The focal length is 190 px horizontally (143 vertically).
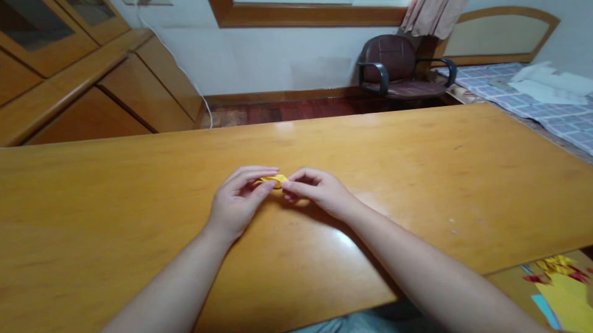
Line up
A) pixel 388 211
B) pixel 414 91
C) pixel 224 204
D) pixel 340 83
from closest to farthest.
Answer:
1. pixel 224 204
2. pixel 388 211
3. pixel 414 91
4. pixel 340 83

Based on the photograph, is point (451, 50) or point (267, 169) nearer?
point (267, 169)

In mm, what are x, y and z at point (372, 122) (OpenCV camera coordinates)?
(213, -163, 505)

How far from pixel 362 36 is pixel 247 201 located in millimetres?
1836

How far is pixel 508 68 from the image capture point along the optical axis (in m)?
1.27

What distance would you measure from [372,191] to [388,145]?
0.17 metres

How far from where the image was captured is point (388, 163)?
16.33 inches

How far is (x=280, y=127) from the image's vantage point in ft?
1.66

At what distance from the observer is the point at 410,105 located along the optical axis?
1691 millimetres

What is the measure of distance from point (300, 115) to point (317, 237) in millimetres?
1473

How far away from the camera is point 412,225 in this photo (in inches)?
13.18

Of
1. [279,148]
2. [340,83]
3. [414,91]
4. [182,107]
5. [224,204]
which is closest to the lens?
[224,204]

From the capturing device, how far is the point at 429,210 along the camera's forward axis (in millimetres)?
346

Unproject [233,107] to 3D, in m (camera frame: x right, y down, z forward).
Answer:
(-0.579, -0.733, 1.798)

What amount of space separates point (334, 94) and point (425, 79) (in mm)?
781

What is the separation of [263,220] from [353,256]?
0.16 meters

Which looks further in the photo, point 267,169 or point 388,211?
point 388,211

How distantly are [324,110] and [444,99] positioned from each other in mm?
946

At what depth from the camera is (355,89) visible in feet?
5.66

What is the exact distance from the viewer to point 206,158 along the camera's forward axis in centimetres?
45.9

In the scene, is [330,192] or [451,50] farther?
[451,50]

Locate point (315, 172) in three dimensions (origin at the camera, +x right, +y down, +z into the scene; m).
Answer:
(0.032, 0.012, 0.317)

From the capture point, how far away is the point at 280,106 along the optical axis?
66.88 inches
